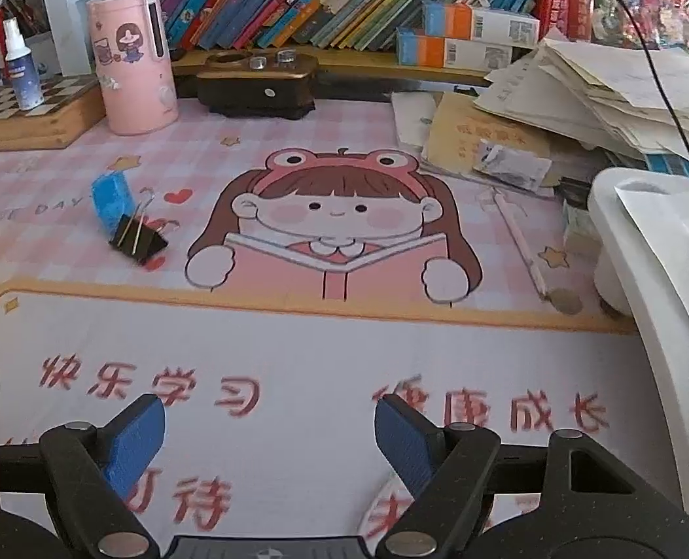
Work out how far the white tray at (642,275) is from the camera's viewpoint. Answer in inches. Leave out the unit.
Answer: 9.5
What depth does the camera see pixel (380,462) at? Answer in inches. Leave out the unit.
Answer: 8.9
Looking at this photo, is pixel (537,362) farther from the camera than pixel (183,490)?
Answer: yes
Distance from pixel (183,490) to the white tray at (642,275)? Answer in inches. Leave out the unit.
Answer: 10.5
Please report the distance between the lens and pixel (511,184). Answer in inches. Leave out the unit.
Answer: 16.5
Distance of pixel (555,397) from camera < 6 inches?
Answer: no
